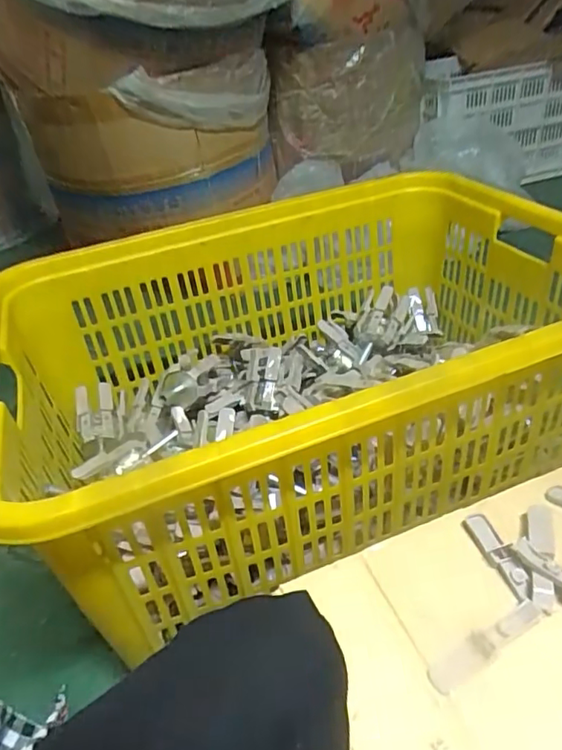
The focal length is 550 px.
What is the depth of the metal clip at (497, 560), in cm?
47.4
